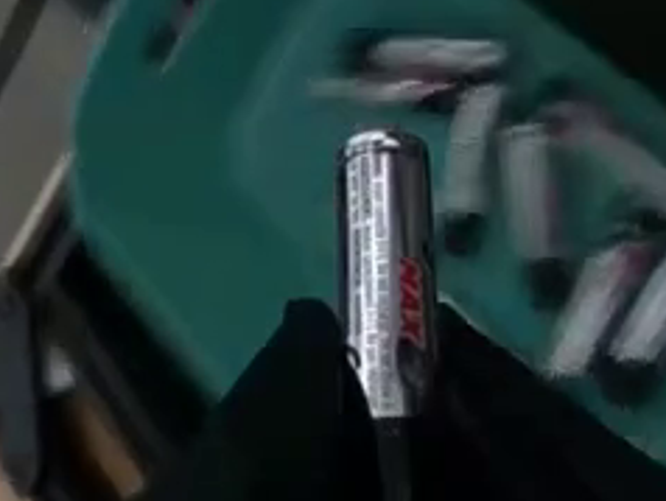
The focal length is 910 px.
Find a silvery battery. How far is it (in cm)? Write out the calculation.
Pixel: (381, 275)
Endpoints: (384, 129), (392, 415)
Size in the image = sqrt((392 - 384)**2 + (415 - 129)**2) = 286 px
True size ~ 3.0 cm
Distance from the camera = focal length * true size / size in the image = 910 * 3.0 / 286 = 9.5 cm
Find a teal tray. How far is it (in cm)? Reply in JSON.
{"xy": [208, 155], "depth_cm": 25.9}
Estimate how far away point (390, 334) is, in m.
0.091
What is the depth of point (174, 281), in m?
0.231
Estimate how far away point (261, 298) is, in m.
0.239
